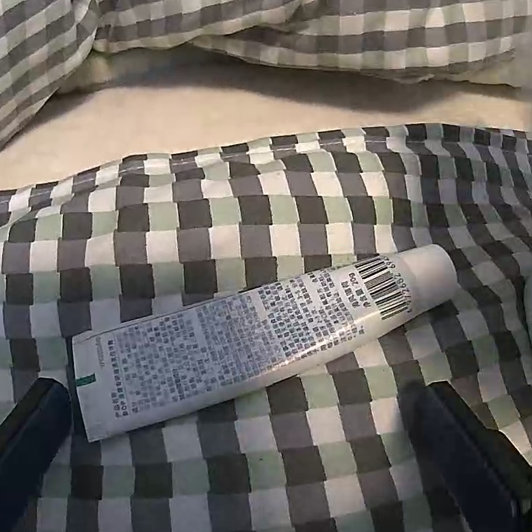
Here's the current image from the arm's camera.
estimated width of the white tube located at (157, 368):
27 millimeters
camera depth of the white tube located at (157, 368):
107 millimeters
